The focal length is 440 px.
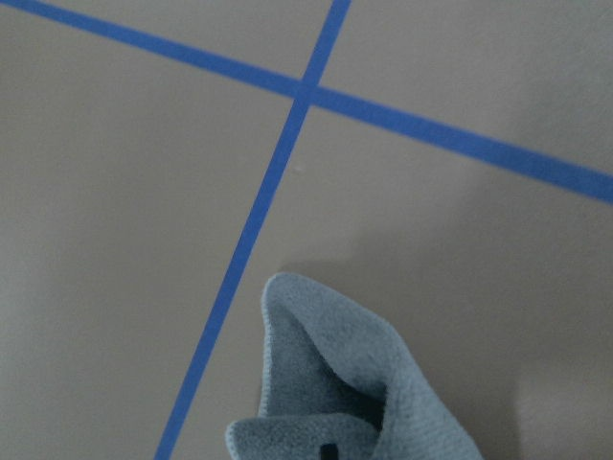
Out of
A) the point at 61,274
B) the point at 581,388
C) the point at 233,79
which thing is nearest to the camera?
the point at 581,388

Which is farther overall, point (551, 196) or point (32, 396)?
point (32, 396)

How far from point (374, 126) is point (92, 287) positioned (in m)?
0.207

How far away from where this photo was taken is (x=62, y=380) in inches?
11.62

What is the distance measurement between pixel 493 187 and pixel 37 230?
0.299m

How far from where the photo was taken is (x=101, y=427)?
277 mm

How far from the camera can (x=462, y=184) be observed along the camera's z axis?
0.192 m

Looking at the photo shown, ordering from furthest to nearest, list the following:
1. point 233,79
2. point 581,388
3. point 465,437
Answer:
point 233,79 > point 581,388 > point 465,437

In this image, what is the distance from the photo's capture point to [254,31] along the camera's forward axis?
24.2cm

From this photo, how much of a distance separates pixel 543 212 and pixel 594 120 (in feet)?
0.131

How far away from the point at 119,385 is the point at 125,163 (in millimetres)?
138

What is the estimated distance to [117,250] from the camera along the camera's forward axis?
279 mm

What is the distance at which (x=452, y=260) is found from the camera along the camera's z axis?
0.192 meters

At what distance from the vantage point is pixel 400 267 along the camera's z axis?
7.94 inches

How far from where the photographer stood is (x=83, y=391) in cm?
28.6

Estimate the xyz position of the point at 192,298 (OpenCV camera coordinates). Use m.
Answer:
(-0.065, 0.040, 0.252)

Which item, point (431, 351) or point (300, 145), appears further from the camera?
point (300, 145)

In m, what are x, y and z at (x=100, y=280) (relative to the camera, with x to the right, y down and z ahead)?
(-0.133, 0.033, 0.284)

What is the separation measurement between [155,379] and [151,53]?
0.198 m

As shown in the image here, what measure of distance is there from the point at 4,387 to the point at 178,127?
23.5 centimetres

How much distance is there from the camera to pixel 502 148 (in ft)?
0.609

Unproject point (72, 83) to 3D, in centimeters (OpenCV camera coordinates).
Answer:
(-16.3, -10.0, 30.6)

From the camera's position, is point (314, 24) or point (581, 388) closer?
point (581, 388)
